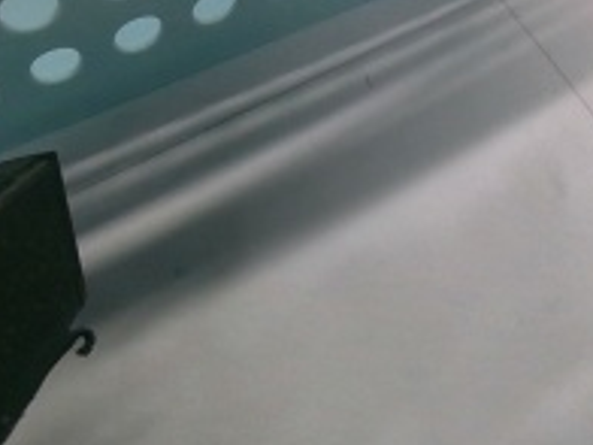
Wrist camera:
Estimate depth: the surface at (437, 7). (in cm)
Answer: About 15.5 cm.
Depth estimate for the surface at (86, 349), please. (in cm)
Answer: About 12.1 cm.
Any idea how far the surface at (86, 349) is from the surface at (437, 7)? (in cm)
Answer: About 10.8 cm.
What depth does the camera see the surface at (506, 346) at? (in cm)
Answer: About 12.7 cm.
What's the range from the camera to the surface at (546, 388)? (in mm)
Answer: About 124 mm.
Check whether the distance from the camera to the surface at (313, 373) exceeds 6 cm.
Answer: Yes.
